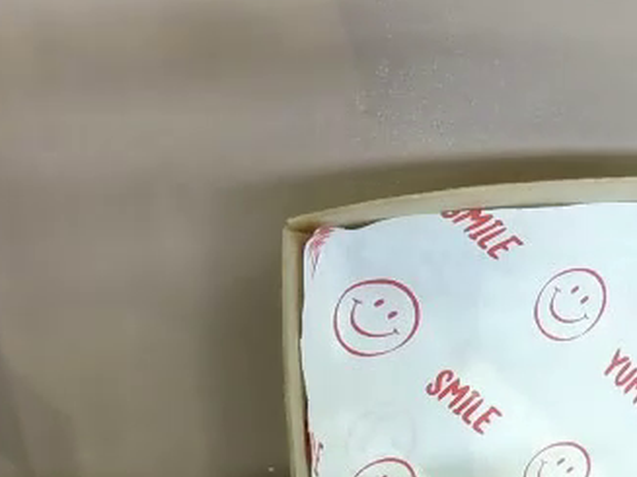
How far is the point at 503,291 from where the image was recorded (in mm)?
147

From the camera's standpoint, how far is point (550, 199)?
0.449 ft

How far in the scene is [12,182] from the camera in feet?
0.464

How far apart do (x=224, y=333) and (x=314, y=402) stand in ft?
0.080

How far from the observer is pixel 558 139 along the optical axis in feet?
0.496

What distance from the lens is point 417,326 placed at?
0.147 metres

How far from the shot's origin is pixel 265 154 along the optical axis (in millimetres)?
145

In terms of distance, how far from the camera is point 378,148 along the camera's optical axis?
0.147 meters

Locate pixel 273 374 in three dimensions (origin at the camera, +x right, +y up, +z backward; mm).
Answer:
(-10, -30, -154)

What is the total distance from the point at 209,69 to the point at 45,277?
5.7cm

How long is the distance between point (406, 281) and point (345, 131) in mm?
33

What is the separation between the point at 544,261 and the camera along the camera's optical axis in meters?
0.145

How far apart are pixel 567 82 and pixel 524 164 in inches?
0.83

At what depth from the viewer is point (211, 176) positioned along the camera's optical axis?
0.145 meters

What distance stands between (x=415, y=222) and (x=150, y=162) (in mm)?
56

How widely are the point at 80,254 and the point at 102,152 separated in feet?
0.073

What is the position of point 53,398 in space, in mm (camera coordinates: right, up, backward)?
(-61, -36, -152)

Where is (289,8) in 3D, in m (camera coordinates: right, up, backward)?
(-0.006, 0.047, -0.138)
